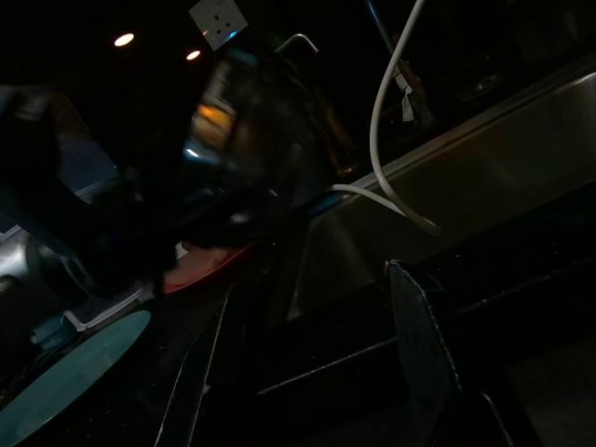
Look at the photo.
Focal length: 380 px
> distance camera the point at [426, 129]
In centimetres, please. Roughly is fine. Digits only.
62
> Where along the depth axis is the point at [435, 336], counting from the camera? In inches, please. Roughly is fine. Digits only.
3
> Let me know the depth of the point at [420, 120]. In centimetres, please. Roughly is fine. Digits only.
63
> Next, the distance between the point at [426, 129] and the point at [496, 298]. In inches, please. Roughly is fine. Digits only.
19
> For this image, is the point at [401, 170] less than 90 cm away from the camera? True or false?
True.
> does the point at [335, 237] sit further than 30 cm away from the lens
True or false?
True.
